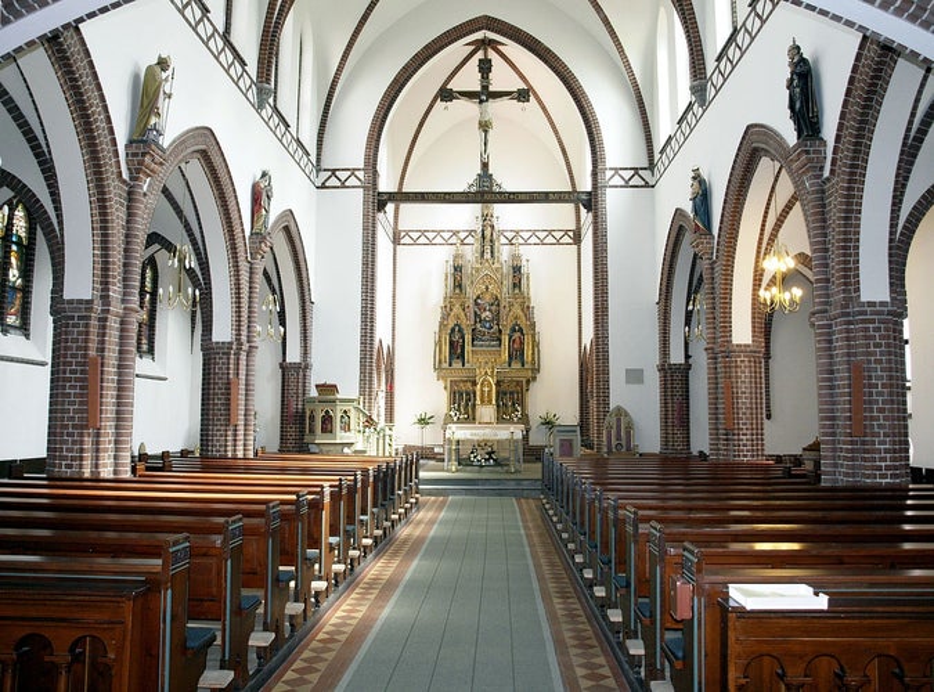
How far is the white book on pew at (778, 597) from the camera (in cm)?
304.3
